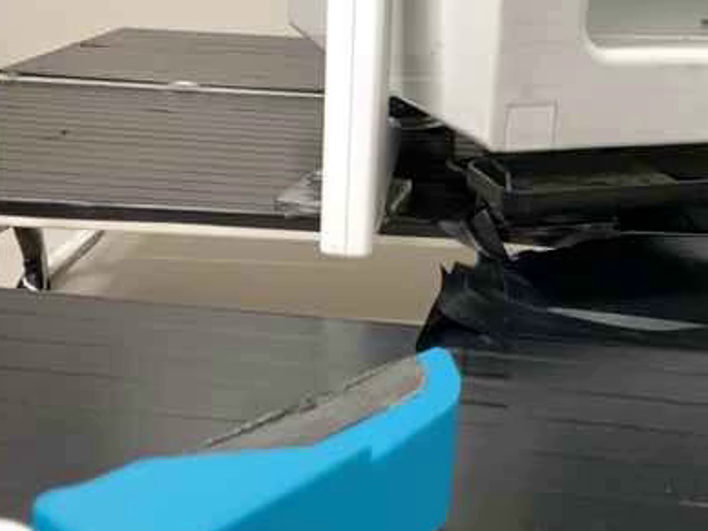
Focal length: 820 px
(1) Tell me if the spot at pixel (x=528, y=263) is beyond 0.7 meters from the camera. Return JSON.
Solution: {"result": false}
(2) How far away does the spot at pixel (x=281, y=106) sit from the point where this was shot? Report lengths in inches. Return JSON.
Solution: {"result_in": 22.2}
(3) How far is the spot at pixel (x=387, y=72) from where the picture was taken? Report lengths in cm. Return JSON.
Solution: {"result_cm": 29.1}
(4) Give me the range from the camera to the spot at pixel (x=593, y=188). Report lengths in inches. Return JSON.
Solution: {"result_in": 11.2}
